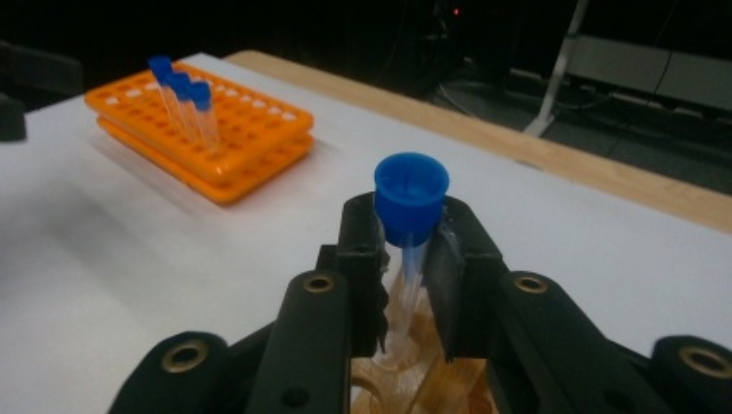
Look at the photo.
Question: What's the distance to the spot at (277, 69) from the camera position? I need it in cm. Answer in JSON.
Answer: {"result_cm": 62.1}

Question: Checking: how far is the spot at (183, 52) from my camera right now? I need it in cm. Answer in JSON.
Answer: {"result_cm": 122.8}

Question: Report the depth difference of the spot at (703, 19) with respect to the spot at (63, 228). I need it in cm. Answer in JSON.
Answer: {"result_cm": 107.1}

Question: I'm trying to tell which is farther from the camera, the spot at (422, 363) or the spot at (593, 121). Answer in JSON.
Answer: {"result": "spot at (593, 121)"}

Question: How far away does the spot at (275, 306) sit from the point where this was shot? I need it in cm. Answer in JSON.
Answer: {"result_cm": 26.7}

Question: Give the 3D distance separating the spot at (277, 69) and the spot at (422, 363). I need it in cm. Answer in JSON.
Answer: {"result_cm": 58.6}

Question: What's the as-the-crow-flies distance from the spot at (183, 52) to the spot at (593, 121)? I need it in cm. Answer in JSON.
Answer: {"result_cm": 168.1}

